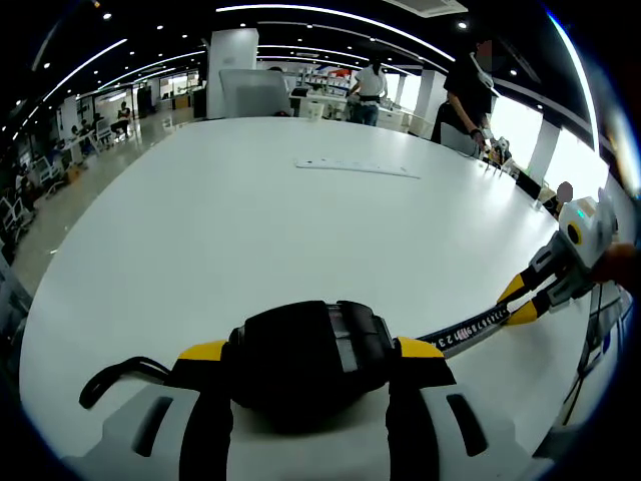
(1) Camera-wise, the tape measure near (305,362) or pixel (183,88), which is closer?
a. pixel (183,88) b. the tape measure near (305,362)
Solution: b. the tape measure near (305,362)
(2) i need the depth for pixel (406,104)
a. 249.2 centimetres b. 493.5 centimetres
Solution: b. 493.5 centimetres
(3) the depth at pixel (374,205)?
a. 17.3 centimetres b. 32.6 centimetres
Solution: b. 32.6 centimetres
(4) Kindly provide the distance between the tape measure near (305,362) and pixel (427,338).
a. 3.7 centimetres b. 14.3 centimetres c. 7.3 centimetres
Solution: b. 14.3 centimetres
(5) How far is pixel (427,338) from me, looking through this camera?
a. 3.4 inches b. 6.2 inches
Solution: b. 6.2 inches
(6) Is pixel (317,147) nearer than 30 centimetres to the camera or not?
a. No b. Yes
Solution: a. No
